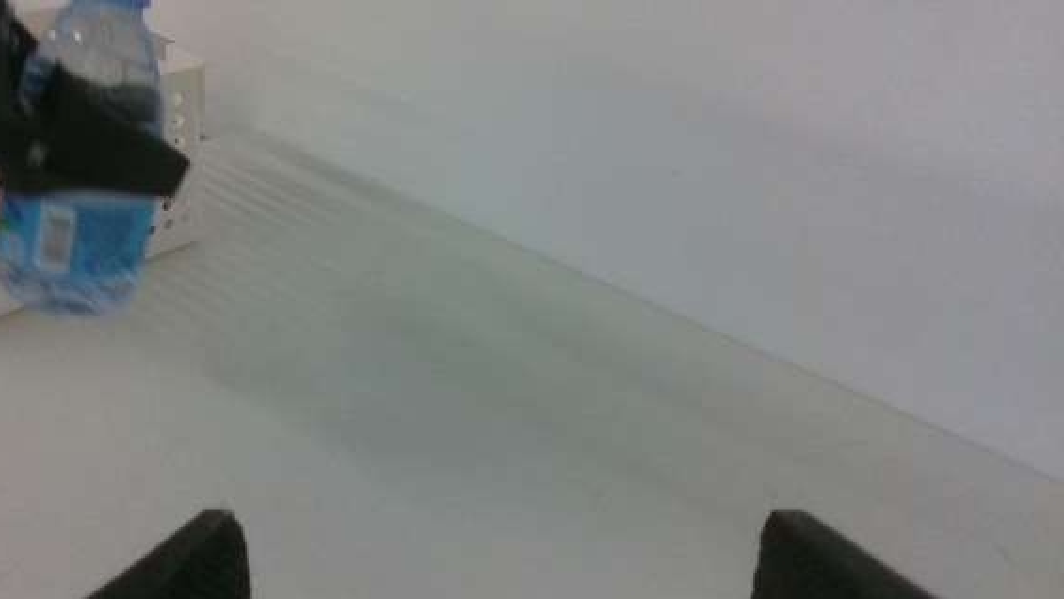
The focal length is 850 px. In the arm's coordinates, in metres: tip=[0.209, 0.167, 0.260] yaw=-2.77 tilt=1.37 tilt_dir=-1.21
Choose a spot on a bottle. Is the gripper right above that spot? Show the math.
Bottle: pixel (70, 223)
Going straight down, the gripper lands: below the picture
Gap right in the picture ≈ -0.168 m
Gap up in the picture ≈ 0.249 m
Picture right, in the arm's axes = (cos(yaw), sin(yaw)) = (cos(-2.77), sin(-2.77)) = (-0.932, -0.363)
Picture up, in the arm's axes = (-sin(yaw), cos(yaw)) = (0.363, -0.932)
Move = gap right × picture right + gap up × picture up = -0.168 × (-0.932, -0.363) + 0.249 × (0.363, -0.932) = (0.247, -0.171) m
Target = tip + move = (0.209, 0.167) + (0.247, -0.171) = (0.456, -0.004) m
Distance to move = √(0.247² + (-0.171)²) = 0.300 m
Lined up (within 0.02 m)? 0.300 ≥ 0.02, so no
